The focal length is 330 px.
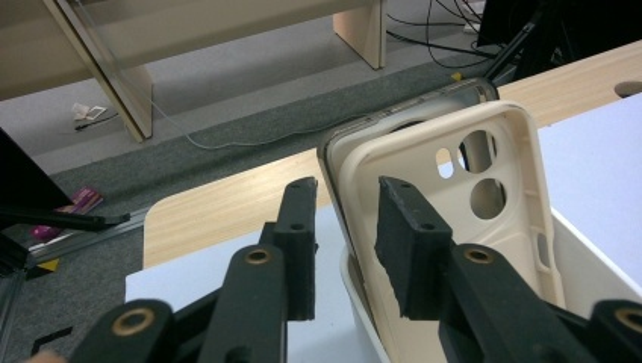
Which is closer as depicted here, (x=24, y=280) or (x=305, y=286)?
(x=305, y=286)

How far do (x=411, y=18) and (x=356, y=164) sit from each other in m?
2.249

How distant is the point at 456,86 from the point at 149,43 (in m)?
1.475

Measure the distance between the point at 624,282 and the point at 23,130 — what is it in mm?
2369

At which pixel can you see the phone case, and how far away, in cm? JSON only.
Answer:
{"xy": [445, 204], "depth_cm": 13.6}

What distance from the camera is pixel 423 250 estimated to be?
7.4 centimetres

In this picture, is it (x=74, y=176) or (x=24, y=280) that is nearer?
(x=24, y=280)

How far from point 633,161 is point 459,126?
0.262 m

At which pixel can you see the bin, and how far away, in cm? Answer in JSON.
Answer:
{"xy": [598, 265], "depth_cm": 12.5}

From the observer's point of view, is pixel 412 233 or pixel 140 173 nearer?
pixel 412 233

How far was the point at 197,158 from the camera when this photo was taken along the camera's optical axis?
4.646 feet

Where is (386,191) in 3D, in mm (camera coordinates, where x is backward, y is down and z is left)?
(-94, 3, -19)

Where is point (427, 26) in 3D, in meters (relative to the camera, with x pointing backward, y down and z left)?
(-1.946, -0.926, -0.638)

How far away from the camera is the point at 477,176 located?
13.7 centimetres

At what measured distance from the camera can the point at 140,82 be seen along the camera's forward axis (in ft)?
5.605

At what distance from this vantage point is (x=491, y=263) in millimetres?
67

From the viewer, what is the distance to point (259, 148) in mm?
1407

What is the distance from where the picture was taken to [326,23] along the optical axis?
219.3 centimetres

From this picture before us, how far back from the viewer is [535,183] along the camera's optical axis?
0.133 metres
